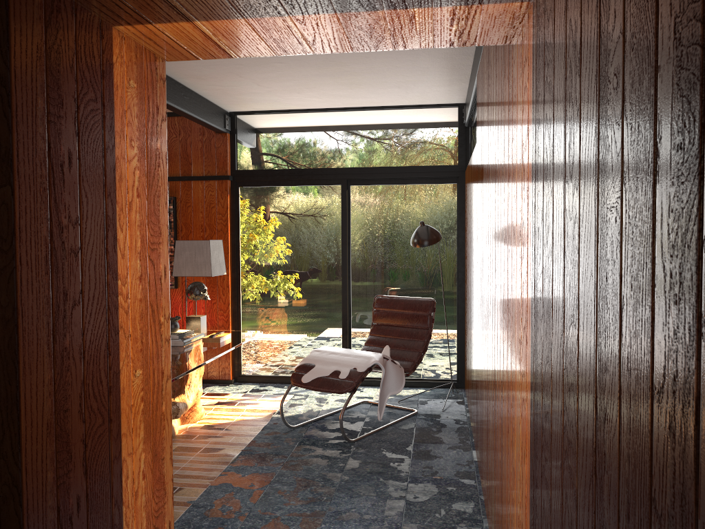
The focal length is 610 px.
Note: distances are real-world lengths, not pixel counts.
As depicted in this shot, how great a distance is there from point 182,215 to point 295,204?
3.57ft

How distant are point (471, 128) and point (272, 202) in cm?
195

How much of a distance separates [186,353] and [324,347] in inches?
42.9

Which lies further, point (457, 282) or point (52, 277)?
point (457, 282)

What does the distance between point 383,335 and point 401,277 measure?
75cm

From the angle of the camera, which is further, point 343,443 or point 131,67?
point 343,443

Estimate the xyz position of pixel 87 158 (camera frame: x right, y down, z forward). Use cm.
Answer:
(-67, -27, 155)

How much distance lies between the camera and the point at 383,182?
222 inches

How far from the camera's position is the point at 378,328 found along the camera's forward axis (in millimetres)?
5166

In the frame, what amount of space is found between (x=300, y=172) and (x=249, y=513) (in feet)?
11.1

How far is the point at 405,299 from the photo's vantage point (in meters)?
5.09

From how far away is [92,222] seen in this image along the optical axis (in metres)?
1.57

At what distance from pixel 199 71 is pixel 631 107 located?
412 cm

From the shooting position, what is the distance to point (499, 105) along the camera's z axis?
7.72 feet

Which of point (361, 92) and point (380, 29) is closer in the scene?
point (380, 29)

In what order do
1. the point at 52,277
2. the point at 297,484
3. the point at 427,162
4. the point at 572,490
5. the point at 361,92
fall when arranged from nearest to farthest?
the point at 572,490 → the point at 52,277 → the point at 297,484 → the point at 361,92 → the point at 427,162

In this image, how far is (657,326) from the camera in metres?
0.65

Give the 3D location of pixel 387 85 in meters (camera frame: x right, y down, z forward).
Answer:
(0.28, -1.41, 4.81)

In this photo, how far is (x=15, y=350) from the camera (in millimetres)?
1297

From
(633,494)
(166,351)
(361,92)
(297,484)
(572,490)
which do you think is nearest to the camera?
(633,494)

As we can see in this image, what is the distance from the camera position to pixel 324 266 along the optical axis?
571 centimetres

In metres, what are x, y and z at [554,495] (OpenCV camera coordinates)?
(0.41, 0.46, 1.23)

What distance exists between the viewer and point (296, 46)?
1.85 m
